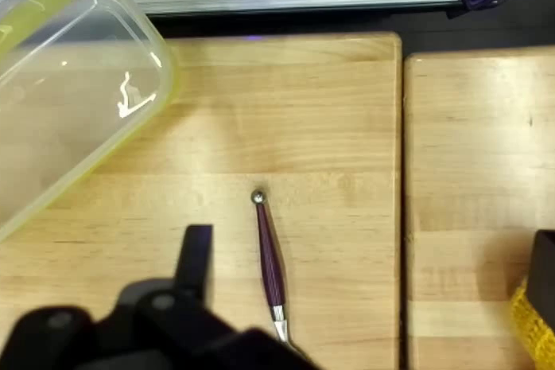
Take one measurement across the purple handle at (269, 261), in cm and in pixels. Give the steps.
Real span ≈ 7.8 cm
Endpoints: (263, 202), (275, 305)
Span in pixels = √((275 - 263)² + (305 - 202)²) = 104 px
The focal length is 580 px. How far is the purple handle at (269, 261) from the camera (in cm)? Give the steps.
Distance from the camera = focal length × real span / span in pixels = 580 × 7.8 / 104 = 43.5 cm
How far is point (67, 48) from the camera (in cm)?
42.4
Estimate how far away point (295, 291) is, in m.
0.434
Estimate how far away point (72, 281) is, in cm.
44.7
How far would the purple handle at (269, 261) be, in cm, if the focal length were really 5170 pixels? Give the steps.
Distance from the camera = focal length × real span / span in pixels = 5170 × 7.8 / 104 = 387.8 cm
